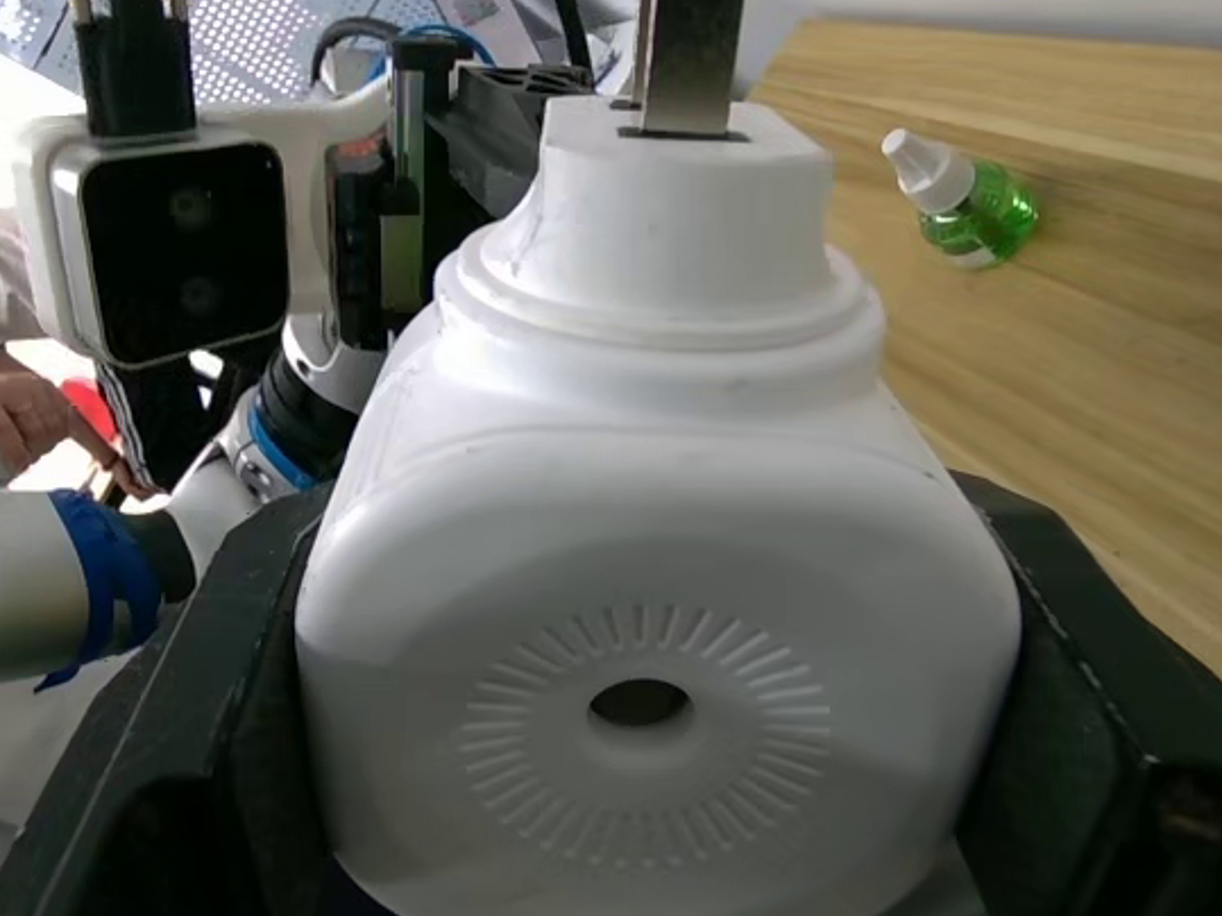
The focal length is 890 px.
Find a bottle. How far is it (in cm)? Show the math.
Pixel: (976, 211)
Endpoints: (893, 131), (1015, 253)
Size in the image = sqrt((1015 - 893)^2 + (253 - 131)^2) = 173 px
Real size ≈ 7.9 cm
Distance = focal length * real size / size in the image = 890 * 7.9 / 173 = 40.6 cm
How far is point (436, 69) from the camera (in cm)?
16.6
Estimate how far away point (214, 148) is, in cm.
15.8
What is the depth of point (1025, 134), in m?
0.419
